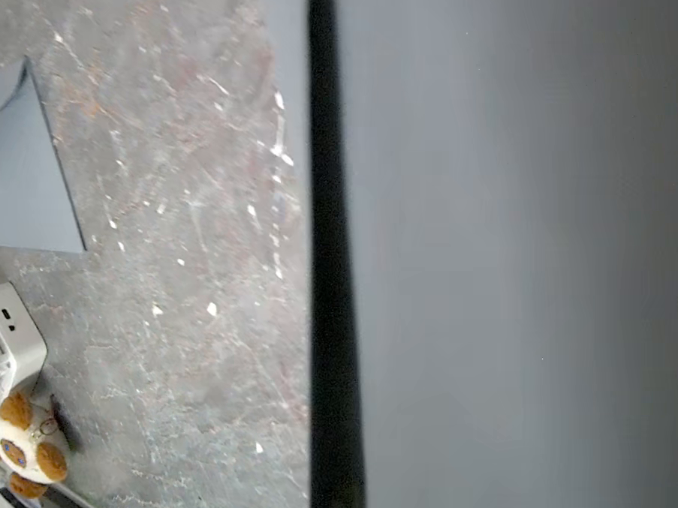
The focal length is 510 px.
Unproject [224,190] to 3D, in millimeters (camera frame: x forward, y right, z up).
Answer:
(219, -48, 26)

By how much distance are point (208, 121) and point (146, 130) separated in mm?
47

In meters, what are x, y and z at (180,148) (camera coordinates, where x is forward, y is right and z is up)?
(0.229, -0.070, 0.045)

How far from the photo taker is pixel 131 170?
0.261 meters

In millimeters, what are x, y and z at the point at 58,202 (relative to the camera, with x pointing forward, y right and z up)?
(324, -172, 31)

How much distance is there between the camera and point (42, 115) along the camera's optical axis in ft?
0.984

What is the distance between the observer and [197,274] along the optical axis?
0.252m

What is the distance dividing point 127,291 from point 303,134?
0.176 meters

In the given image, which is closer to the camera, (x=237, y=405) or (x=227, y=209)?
(x=227, y=209)

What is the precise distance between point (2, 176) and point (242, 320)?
240mm

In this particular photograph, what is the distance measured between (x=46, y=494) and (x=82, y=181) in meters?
0.364

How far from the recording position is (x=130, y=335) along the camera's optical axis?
1.046 ft

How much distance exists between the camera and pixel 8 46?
0.302 metres

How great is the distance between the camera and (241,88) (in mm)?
193

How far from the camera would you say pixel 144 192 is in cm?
25.9

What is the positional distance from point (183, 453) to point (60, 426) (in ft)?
0.654

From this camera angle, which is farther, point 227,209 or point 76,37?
point 76,37

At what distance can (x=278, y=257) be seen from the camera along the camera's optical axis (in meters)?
0.211

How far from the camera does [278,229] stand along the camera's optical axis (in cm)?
20.5

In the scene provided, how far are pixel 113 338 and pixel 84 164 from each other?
0.107m
